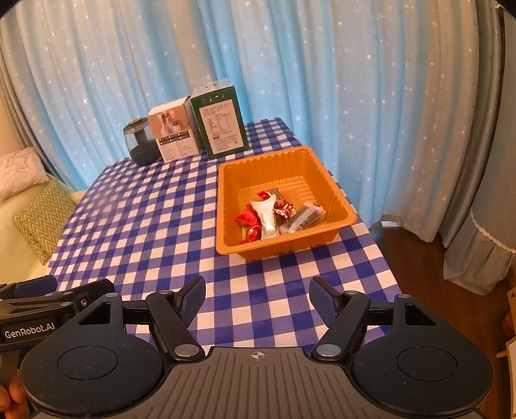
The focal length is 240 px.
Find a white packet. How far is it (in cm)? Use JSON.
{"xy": [264, 208], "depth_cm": 44.1}
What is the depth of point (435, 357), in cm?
4.5
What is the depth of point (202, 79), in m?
0.776
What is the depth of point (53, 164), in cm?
119.1
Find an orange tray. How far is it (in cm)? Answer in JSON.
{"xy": [294, 170], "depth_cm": 55.1}
